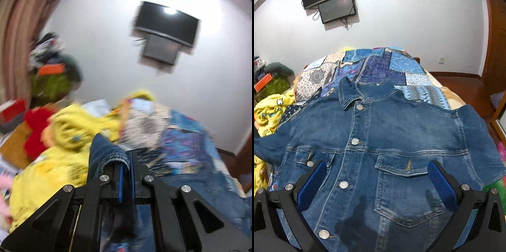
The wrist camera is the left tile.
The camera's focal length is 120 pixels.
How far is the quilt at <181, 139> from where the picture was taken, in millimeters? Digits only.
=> 579
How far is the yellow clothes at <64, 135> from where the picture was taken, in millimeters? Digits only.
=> 355
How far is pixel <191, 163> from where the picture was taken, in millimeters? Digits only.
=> 402
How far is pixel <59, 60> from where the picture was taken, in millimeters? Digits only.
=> 1012
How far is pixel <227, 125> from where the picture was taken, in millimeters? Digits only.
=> 1410
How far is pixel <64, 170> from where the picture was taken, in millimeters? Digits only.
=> 300
